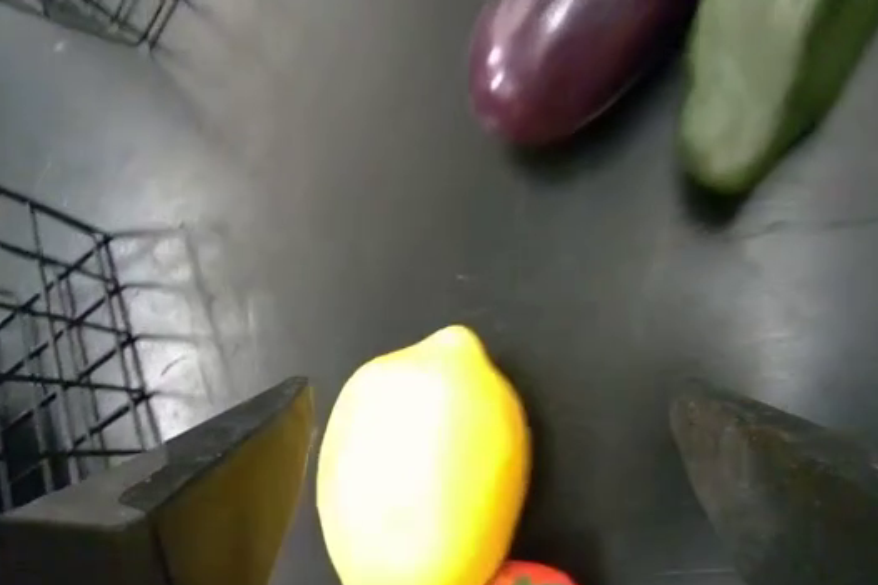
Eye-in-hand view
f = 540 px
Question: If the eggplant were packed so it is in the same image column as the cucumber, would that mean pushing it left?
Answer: No.

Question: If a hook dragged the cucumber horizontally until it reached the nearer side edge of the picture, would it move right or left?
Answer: Right.

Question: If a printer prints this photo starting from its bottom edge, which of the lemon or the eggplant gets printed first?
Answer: The lemon.

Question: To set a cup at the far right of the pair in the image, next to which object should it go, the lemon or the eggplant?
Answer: The eggplant.

